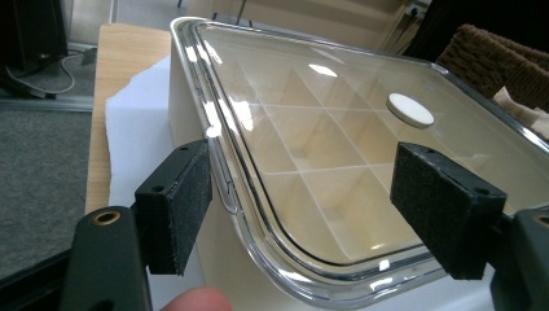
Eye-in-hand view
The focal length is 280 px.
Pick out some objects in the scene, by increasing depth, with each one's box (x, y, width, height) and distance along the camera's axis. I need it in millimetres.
1. white paper sheet: [105, 56, 98, 254]; 215 mm
2. brown wicker basket: [436, 25, 113, 86]; 338 mm

